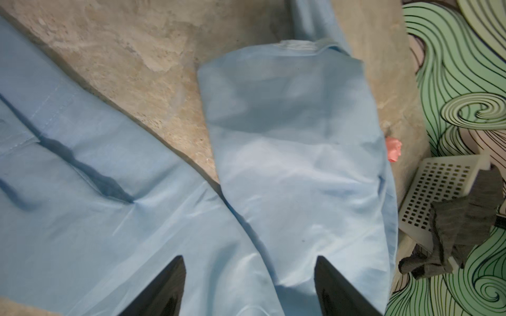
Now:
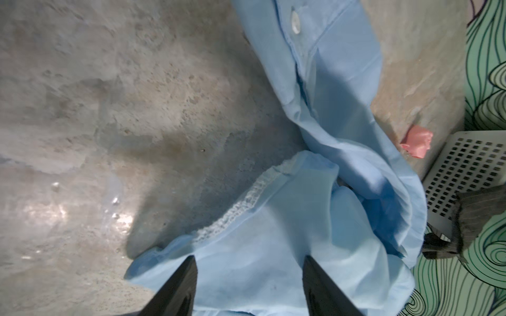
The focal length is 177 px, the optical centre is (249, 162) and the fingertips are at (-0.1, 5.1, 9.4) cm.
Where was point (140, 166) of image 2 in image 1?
[197, 86]
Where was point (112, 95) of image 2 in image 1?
[195, 35]
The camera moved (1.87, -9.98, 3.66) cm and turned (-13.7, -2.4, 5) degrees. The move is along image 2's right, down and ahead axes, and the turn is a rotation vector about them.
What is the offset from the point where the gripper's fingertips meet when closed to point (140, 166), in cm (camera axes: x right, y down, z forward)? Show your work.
Match in image 1: (197, 86)
Lens distortion: small
Without the rotation = (197, 86) rotated by (13.7, 2.4, -5) degrees = (189, 36)
Disparity in y = 36 − 166 = -130 px
Pixels from centre = 36 − 162 = -126 px
Depth = (focal length × move down − pixels from centre × move ahead) / disparity = (177 × (-9.98) − (-126) × 3.66) / (-130) = (-1766.46 − (-461.16)) / (-130) = -1305.3 / (-130) = 10.0 cm
Right of the camera = (x − centre x) × depth / focal length = (140 − 249) × 10.0 / 177 = -6.2 cm
Down from the camera = (y − centre y) × depth / focal length = (166 − 162) × 10.0 / 177 = 0.2 cm
Offset = (right, down, depth) − fingertips = (-6.2, 0.2, 10.0) − (-0.1, 5.1, 9.4) = (-6.1, -4.9, 0.6) cm
If I closed now, would that point be between the fingertips? no
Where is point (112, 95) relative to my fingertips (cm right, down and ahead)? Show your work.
Match in image 1: (195, 35)
Lens distortion: small, but non-square pixels can throw off triangulation
Depth by eye ≈ 8.9 cm
Right of the camera ≈ -6.9 cm
Down from the camera ≈ -3.2 cm
Offset = (right, down, depth) − fingertips = (-6.9, -3.2, 8.9) − (-0.1, 5.1, 9.4) = (-6.8, -8.3, -0.5) cm
If I closed now, would that point be between the fingertips? no
